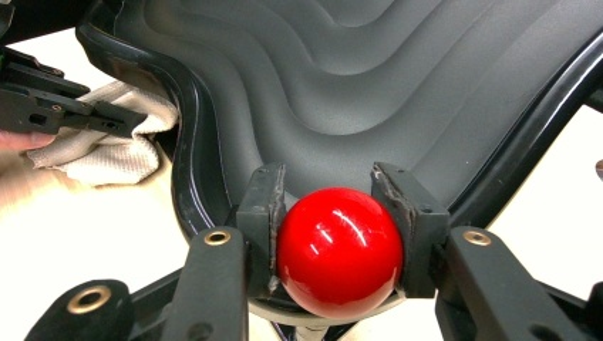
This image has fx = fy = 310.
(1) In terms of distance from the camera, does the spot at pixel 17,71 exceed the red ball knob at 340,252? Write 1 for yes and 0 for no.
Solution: 1
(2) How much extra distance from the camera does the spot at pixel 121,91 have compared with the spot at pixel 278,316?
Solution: about 6.6 in
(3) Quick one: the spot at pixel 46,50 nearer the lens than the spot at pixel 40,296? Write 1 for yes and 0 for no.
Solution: 0
